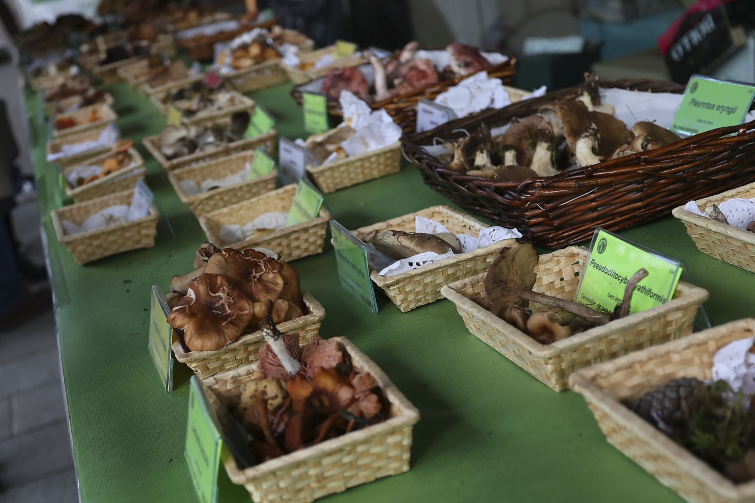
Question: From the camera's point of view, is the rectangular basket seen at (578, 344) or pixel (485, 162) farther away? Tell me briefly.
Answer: My answer is pixel (485, 162).

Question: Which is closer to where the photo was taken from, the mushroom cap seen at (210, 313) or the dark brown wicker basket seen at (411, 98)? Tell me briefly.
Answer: The mushroom cap is the nearer one.

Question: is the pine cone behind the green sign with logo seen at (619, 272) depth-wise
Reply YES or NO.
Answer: NO

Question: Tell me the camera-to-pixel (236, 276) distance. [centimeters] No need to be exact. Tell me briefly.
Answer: 115 cm.

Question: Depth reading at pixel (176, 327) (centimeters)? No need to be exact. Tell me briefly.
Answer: I'd say 110 cm.

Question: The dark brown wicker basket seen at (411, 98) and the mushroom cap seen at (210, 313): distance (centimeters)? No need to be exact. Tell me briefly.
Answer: approx 77 cm

